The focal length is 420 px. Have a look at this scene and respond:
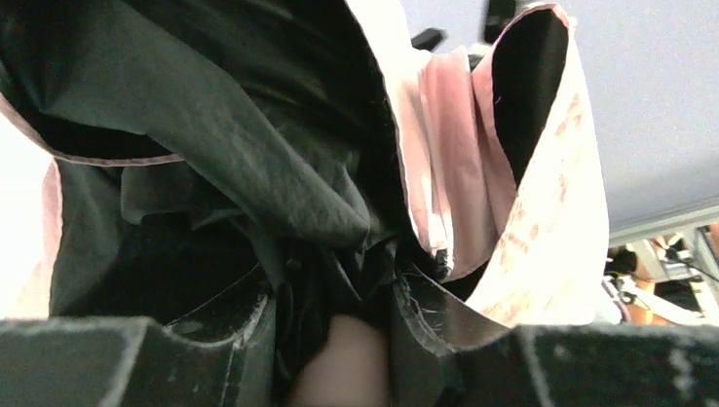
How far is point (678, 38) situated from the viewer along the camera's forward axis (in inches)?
24.00

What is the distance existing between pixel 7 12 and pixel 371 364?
107 millimetres

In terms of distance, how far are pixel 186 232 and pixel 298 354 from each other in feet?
0.135

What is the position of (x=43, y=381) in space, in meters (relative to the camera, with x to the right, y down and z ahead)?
(-0.024, 0.013, 0.031)

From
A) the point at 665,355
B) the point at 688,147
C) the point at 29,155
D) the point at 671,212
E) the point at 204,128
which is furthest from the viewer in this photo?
the point at 671,212

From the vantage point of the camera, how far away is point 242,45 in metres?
0.091

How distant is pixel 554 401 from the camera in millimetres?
31

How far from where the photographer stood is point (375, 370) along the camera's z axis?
0.327 feet

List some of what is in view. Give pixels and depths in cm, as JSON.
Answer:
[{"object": "little pink handle", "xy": [339, 359], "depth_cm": 9.8}]

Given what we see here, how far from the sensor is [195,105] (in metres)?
0.082

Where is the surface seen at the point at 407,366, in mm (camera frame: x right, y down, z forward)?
(8, 26, 69)

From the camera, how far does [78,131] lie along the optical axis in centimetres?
9.1

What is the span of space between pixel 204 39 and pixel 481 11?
2.160 ft

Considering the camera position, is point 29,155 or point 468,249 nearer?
point 468,249

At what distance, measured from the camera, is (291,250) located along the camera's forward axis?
99 mm

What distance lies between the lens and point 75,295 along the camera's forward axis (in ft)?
0.347

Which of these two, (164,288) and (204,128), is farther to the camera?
(164,288)

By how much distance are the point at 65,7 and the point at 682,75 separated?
788 mm
